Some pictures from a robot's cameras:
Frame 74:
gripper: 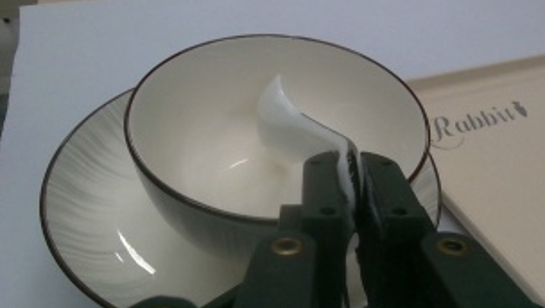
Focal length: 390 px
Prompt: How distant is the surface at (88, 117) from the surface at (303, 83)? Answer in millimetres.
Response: 112 mm or so.

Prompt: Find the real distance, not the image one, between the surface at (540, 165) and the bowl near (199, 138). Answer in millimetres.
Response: 210 mm or so.

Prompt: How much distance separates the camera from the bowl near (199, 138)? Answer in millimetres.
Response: Maybe 184 mm.

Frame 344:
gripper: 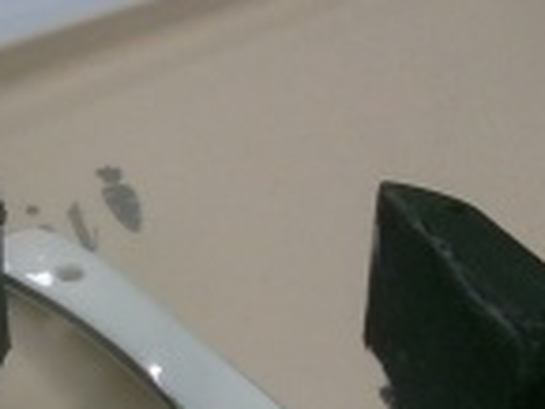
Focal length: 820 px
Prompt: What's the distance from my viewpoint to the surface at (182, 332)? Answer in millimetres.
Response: 154 mm from the camera.

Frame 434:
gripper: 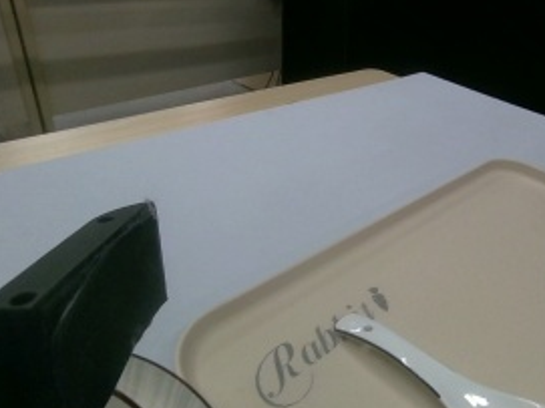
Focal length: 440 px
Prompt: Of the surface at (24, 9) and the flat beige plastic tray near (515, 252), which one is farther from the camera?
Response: The surface at (24, 9).

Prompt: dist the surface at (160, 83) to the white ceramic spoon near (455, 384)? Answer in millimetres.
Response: That's roughly 1539 mm.

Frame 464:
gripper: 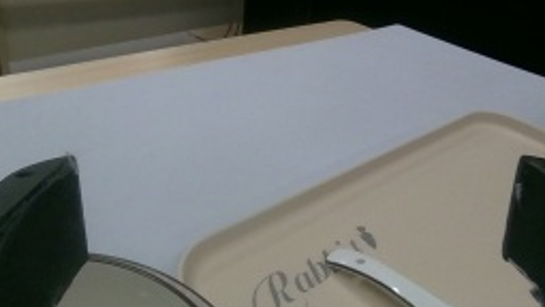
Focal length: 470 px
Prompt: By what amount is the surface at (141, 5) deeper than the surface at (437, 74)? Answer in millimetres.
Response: 1007 mm farther.

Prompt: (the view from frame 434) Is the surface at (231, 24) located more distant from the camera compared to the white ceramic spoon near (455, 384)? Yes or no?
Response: Yes.

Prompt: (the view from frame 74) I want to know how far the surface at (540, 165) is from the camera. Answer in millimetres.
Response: Around 232 mm.

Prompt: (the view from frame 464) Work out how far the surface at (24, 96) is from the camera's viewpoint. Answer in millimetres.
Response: Looks like 380 mm.

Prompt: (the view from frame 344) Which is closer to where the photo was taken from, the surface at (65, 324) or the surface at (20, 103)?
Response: The surface at (65, 324), by the look of it.

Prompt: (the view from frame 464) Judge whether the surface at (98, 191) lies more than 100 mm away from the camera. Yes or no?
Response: Yes.

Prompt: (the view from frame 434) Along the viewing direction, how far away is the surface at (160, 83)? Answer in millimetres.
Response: 1578 mm, roughly.

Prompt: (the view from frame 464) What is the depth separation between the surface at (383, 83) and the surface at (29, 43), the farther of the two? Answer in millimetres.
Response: About 849 mm further away.

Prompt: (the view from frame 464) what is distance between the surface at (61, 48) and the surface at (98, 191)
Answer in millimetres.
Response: Best guess: 1327 mm.

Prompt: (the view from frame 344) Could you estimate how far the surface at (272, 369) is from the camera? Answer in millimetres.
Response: Approximately 167 mm.

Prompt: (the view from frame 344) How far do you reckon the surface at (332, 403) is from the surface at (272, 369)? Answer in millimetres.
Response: Close to 13 mm.

